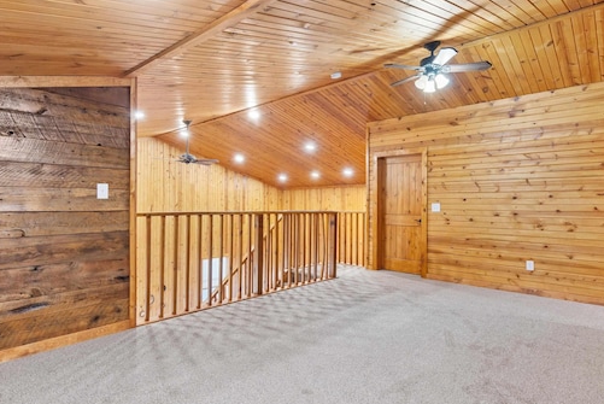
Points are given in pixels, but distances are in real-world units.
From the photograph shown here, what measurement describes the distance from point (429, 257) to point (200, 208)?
5.80 metres

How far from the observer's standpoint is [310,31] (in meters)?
2.85

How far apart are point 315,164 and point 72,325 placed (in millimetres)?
6053

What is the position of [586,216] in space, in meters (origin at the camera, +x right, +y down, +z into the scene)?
(3.20, 0.16, 4.32)

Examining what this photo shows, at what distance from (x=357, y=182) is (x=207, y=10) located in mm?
6936

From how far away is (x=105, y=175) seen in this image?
3.11 m

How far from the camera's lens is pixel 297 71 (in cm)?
406

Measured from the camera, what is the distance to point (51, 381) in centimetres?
228

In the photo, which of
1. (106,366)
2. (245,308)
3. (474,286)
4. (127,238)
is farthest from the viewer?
(474,286)

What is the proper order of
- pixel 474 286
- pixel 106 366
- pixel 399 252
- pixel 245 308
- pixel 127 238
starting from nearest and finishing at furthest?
pixel 106 366 < pixel 127 238 < pixel 245 308 < pixel 474 286 < pixel 399 252

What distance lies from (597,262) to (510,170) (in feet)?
4.45

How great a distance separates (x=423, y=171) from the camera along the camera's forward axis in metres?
5.55

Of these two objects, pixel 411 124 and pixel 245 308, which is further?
pixel 411 124

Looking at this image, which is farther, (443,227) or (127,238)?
(443,227)

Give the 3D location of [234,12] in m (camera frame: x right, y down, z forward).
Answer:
(-0.41, -1.16, 2.25)

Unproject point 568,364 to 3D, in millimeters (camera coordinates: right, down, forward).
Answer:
(1842, 1126, 2661)

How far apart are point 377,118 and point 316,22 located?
3.50 m

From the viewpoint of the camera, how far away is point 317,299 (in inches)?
170

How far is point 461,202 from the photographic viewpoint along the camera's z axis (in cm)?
522

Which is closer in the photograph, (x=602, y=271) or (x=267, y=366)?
(x=267, y=366)

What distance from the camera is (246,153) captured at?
8.45 m

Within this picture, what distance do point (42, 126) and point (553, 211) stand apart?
5288mm

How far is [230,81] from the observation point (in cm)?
412
